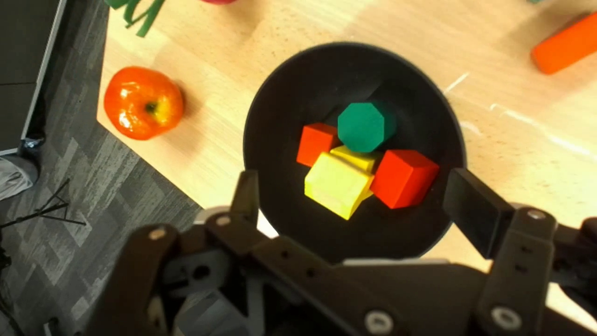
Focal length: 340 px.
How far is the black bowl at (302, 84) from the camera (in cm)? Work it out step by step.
Actual span ~ 16.7 cm
Edge pixels: (243, 158), (464, 144)
Span in the image = sqrt((464 - 243)**2 + (158 - 144)**2) = 221 px
Depth = focal length * actual span / span in the image = 340 * 16.7 / 221 = 25.7 cm
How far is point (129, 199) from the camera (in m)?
2.013
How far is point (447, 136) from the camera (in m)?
0.226
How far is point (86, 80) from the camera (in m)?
1.891
